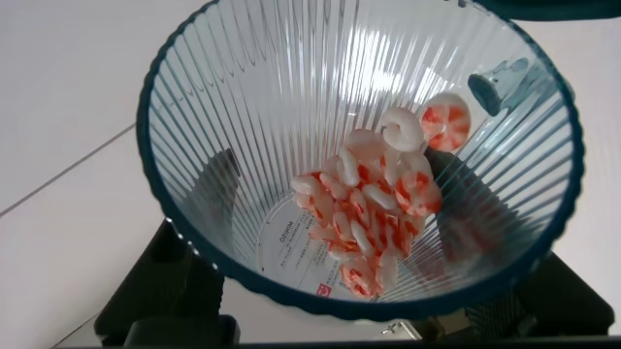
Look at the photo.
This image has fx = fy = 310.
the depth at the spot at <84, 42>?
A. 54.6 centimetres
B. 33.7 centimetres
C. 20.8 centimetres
B
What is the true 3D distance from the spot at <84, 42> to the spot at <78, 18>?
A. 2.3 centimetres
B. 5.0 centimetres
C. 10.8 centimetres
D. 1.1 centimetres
A
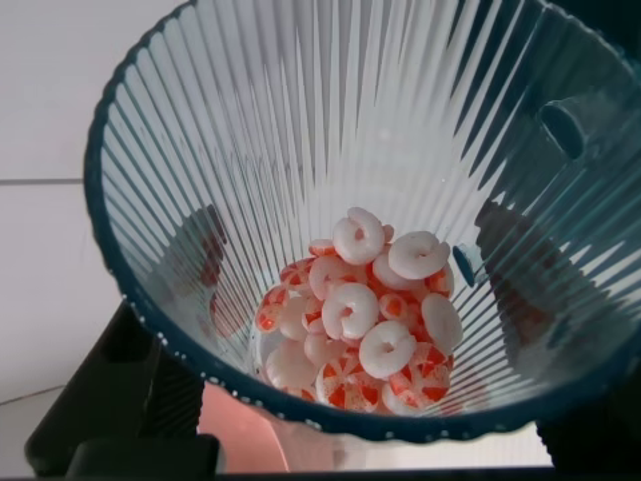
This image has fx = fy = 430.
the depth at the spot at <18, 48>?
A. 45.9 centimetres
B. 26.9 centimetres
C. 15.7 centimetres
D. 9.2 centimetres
B
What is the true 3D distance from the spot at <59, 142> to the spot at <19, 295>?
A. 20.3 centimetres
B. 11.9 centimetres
A
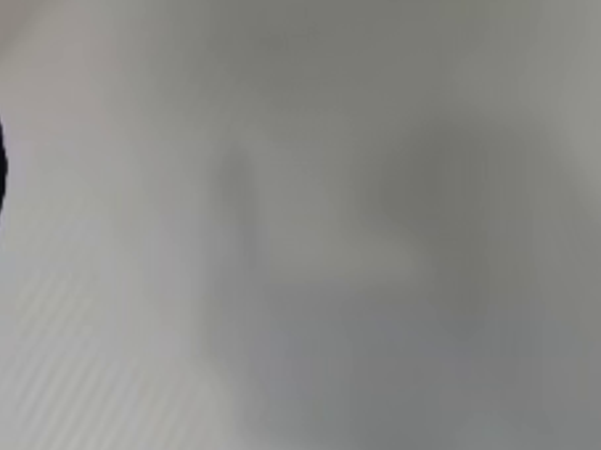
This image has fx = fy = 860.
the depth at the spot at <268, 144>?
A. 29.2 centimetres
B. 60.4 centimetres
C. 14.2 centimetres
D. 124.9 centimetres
A
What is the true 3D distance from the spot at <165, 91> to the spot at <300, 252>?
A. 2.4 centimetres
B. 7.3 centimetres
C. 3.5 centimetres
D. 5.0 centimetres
B
